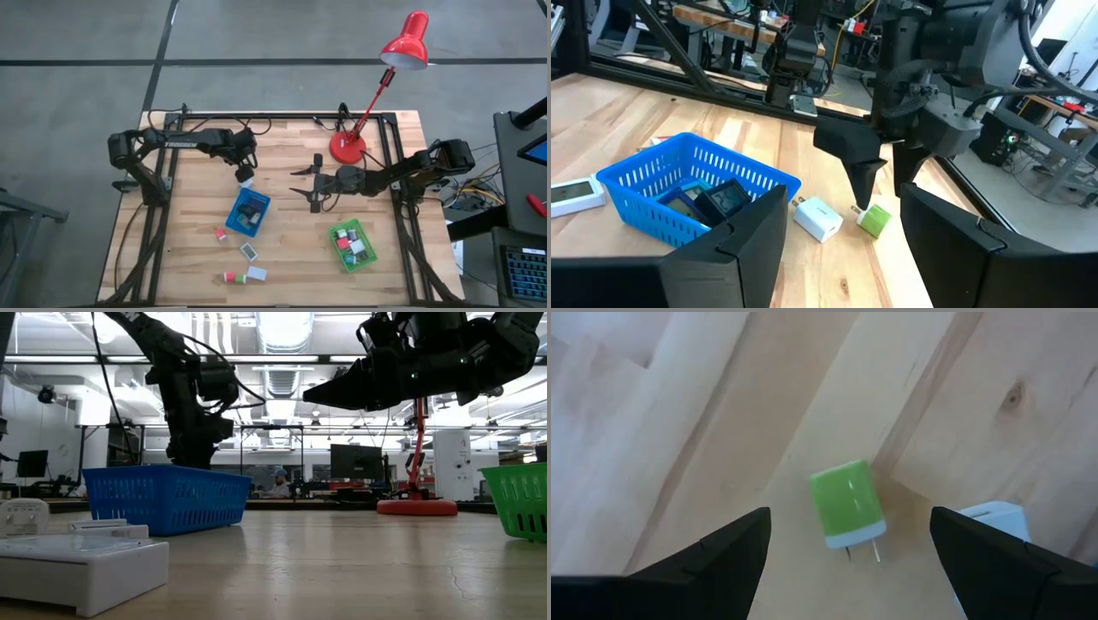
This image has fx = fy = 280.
<question>Guess how far the green charger near x=847, y=504 is from the lens.</question>
<answer>Relative to the camera, the green charger near x=847, y=504 sits at a depth of 12.2 cm.</answer>
<question>For this photo, is the spot at pixel x=734, y=578 or the spot at pixel x=985, y=379 closer to the camera?</question>
<answer>In the depth comparison of the spot at pixel x=734, y=578 and the spot at pixel x=985, y=379, the closer one is the spot at pixel x=734, y=578.</answer>
<question>checking depth order, the spot at pixel x=910, y=566 or the spot at pixel x=717, y=566 nearer the camera?</question>
<answer>From the camera's viewpoint, the closer of the spot at pixel x=910, y=566 and the spot at pixel x=717, y=566 is the spot at pixel x=717, y=566.</answer>
